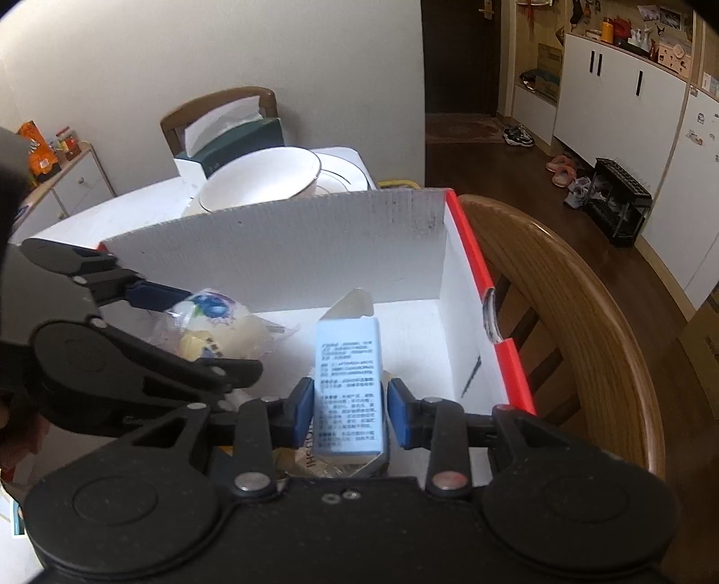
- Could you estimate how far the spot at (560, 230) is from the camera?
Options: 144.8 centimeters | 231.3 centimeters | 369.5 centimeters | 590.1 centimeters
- 144.8 centimeters
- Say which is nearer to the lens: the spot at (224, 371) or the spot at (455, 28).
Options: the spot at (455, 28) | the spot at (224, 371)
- the spot at (224, 371)
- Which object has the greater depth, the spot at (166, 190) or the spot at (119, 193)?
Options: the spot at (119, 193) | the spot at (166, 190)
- the spot at (119, 193)
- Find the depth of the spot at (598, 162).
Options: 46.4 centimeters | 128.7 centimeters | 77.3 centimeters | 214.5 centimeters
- 128.7 centimeters
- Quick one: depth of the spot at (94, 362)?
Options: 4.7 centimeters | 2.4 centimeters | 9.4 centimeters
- 9.4 centimeters
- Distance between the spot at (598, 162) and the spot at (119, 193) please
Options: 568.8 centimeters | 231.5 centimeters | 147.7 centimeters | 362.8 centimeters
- 231.5 centimeters
